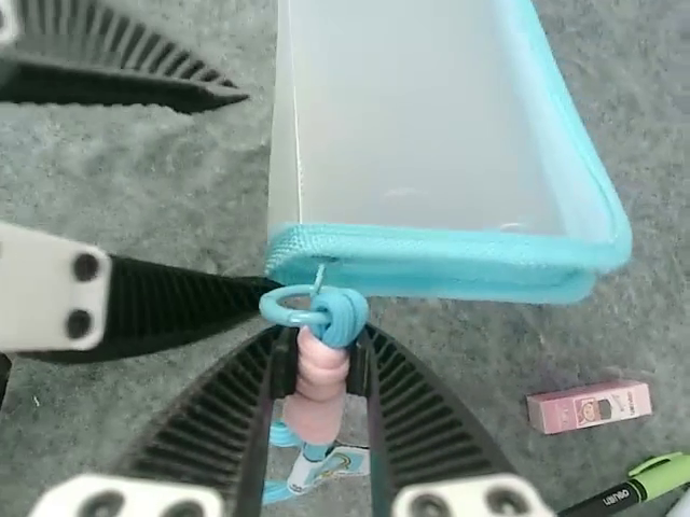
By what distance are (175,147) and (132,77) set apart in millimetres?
133

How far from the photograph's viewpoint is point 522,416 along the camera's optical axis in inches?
10.01

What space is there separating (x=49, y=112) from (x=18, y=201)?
1.80 inches

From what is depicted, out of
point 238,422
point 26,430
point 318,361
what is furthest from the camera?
point 26,430

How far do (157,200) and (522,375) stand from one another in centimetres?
20.6

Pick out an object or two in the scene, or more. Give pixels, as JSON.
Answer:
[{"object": "teal cord ring", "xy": [293, 307]}]

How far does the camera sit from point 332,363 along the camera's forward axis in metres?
0.120

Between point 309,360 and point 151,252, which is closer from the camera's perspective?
point 309,360

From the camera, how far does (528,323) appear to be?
0.848ft

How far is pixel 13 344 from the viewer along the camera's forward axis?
0.259 ft

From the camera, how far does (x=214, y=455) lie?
83 mm

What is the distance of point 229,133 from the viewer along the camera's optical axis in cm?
24.7

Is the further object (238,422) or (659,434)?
(659,434)

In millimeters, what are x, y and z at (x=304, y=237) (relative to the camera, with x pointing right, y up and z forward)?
(-15, 6, 140)

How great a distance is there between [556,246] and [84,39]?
14.1 cm

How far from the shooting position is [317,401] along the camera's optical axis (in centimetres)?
12.4

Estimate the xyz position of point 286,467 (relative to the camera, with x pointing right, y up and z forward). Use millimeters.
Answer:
(-34, -102, 238)

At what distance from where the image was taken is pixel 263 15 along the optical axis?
10.01 inches
